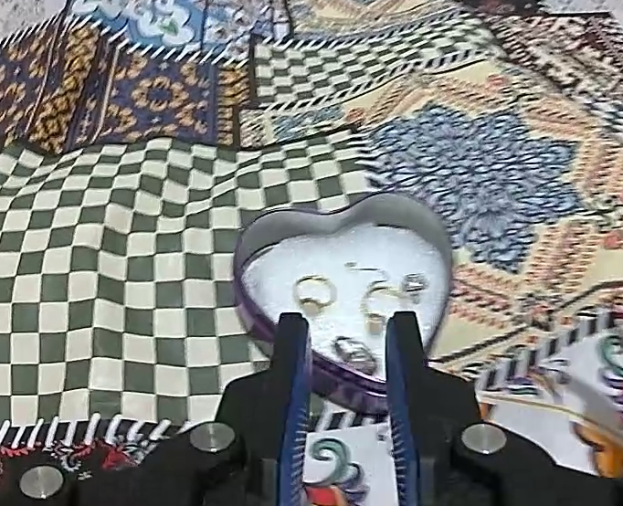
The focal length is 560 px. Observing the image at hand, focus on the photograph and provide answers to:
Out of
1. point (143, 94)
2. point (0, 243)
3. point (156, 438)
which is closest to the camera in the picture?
point (156, 438)

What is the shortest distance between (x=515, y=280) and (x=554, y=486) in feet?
0.702

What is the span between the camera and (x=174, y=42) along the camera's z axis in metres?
0.437

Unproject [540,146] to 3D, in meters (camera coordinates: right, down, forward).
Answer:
(0.144, -0.065, 0.328)

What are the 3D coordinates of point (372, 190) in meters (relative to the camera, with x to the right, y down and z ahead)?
(0.033, -0.034, 0.306)

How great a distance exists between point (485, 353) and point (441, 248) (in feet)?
0.176

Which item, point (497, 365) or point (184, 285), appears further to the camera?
point (184, 285)

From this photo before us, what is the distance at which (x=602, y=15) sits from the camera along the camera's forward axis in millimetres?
571

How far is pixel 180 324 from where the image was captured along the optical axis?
0.855ft

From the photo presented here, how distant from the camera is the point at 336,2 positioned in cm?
54.8

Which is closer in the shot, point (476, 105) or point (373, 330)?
point (373, 330)

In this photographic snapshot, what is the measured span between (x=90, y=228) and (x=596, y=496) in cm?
26.0

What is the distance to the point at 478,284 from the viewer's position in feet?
0.910

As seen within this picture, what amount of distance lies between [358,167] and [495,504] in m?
0.261

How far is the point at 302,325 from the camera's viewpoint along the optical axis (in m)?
0.115

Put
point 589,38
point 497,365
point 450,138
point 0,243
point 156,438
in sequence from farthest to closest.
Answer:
1. point 589,38
2. point 450,138
3. point 0,243
4. point 497,365
5. point 156,438

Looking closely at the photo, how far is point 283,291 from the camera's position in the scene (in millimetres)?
251

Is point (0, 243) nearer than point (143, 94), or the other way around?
point (0, 243)

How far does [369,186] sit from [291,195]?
4.3 centimetres

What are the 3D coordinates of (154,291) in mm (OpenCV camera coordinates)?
(-76, 20, 267)

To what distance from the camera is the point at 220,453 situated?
0.078 meters

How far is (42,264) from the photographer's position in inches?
10.10

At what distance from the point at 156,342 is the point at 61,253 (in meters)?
0.067
